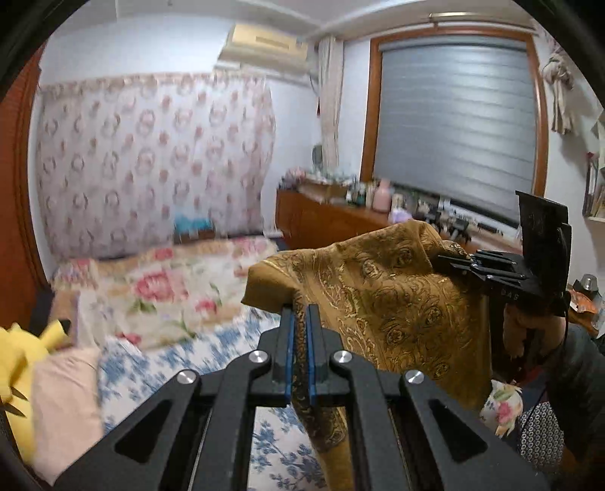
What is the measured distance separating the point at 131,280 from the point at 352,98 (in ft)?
7.199

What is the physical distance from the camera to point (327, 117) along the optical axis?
1.915 metres

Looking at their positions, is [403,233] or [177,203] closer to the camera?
[403,233]

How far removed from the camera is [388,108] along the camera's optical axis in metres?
1.598

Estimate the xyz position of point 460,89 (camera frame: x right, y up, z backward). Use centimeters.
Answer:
(116.8, 118.3, -107.7)

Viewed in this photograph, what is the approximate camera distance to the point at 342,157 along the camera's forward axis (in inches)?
80.56

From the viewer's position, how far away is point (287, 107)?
6.464 ft

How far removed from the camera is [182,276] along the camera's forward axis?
1039mm

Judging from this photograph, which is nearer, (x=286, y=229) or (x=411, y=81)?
(x=411, y=81)

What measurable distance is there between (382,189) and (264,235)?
1183mm

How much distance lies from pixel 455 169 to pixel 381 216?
68.7 cm

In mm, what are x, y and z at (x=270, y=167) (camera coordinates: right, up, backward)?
(-288, 822, -2149)

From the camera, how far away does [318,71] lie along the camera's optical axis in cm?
185.9

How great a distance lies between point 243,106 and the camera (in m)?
1.729

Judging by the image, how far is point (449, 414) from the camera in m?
0.044

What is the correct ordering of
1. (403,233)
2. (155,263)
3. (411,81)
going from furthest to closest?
(411,81), (155,263), (403,233)

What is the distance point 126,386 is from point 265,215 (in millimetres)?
2146

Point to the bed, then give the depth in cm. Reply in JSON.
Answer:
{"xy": [182, 355], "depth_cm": 34.7}
